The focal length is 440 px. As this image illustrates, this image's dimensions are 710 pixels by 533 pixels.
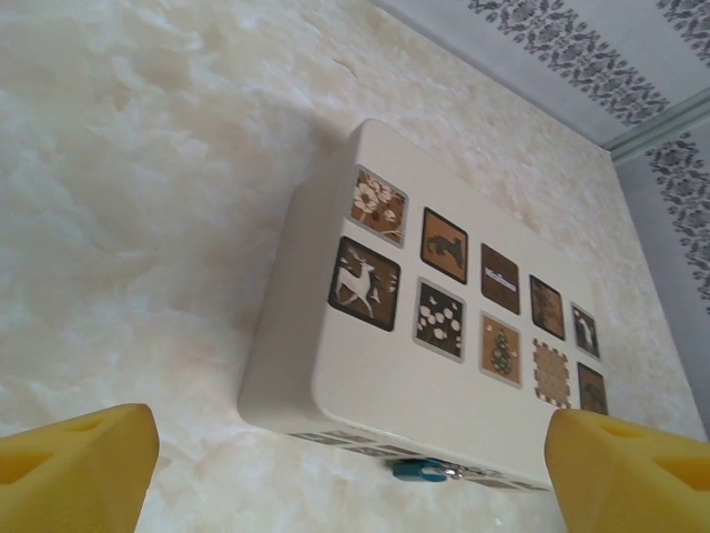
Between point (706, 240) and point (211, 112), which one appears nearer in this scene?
point (211, 112)

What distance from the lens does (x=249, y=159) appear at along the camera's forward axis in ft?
0.998

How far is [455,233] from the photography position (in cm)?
27.1

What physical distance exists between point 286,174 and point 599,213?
544 millimetres

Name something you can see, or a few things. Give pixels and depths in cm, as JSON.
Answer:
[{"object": "small blue padlock", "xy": [419, 471], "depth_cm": 26.2}, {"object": "cream box", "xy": [444, 400], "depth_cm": 22.0}]

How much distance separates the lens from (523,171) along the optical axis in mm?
549

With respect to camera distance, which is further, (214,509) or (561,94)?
(561,94)

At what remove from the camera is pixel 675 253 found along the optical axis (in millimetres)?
733

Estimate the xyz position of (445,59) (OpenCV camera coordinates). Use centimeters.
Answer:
(11.9, -25.7, 52.9)

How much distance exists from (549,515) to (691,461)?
0.360 m

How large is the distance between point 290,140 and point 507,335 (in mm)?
209

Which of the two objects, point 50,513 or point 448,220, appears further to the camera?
point 448,220

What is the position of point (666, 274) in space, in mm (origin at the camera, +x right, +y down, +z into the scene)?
(545, 8, 738)

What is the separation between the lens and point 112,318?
0.723 ft

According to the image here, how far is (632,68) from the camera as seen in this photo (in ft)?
2.151

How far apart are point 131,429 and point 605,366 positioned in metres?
0.550

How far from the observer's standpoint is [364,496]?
0.882ft

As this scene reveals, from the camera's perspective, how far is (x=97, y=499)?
0.242 ft
